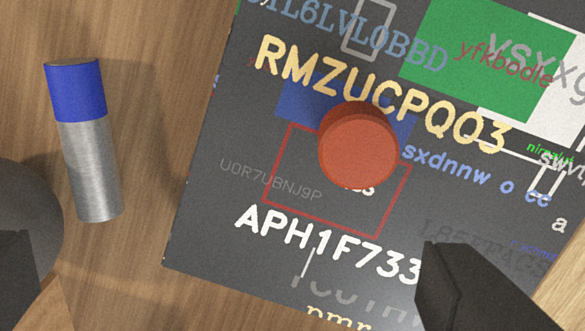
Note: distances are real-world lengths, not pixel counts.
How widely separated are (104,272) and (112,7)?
0.437 feet

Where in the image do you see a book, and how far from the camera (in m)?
(452,122), 0.169 m

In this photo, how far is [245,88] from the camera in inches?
6.62

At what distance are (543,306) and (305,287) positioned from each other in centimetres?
130.3

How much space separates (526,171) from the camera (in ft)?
0.57

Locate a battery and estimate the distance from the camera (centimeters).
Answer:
(85, 137), 19.6 centimeters

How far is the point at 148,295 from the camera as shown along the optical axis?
0.817 feet

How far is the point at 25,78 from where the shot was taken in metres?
0.21

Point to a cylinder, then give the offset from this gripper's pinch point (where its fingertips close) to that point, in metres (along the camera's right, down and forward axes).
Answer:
(357, 145), offset (0.034, -0.026, 0.060)

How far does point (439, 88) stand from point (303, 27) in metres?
0.05

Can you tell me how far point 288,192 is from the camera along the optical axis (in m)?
0.18

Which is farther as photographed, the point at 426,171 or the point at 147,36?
the point at 147,36

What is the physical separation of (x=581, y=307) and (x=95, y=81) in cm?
143.3

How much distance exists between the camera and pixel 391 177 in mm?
178

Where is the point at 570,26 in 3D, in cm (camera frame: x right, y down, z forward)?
(9.2, -4.6, 15.5)

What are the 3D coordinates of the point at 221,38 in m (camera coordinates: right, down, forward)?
(-0.030, -0.053, 0.197)

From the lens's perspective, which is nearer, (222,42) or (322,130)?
(322,130)

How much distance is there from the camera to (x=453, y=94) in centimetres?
16.5

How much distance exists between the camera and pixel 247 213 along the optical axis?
0.614ft
